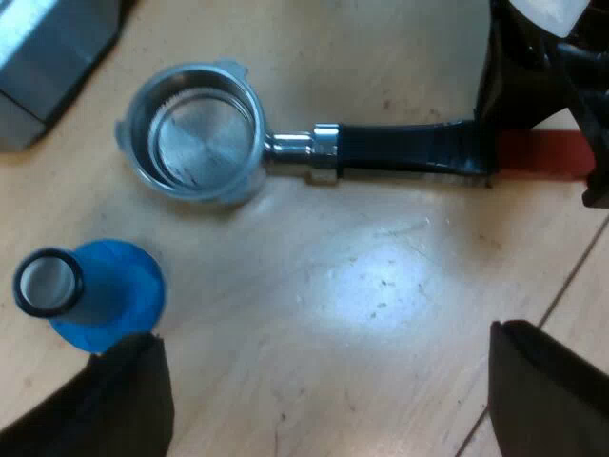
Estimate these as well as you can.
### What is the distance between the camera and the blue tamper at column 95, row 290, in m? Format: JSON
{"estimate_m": 0.209}

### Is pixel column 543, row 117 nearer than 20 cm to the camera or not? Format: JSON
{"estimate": false}

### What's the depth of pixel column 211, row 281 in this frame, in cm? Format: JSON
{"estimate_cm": 26.8}

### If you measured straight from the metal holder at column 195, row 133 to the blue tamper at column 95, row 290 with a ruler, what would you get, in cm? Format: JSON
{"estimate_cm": 8.7}

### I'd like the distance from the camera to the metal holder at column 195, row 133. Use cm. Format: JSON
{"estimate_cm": 25.9}

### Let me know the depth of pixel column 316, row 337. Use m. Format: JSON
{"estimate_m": 0.266}

